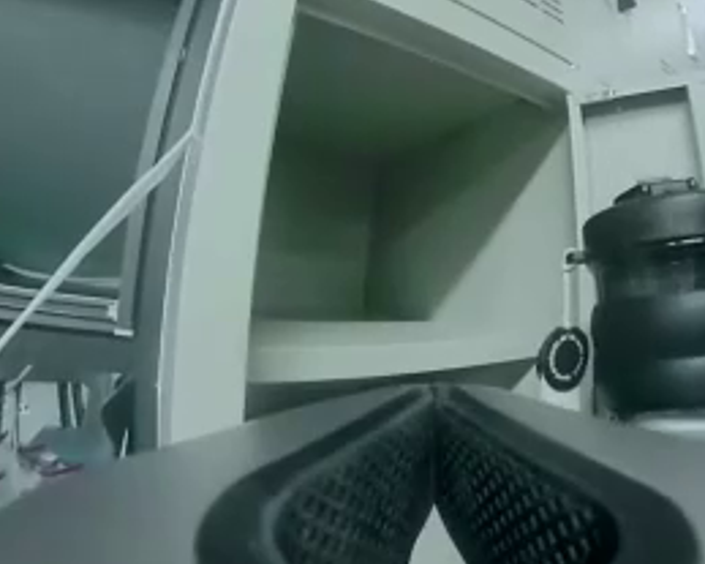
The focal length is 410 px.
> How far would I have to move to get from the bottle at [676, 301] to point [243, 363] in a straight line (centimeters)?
18 centimeters
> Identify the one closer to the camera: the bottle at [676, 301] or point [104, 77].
the bottle at [676, 301]
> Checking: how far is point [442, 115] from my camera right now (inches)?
17 inches
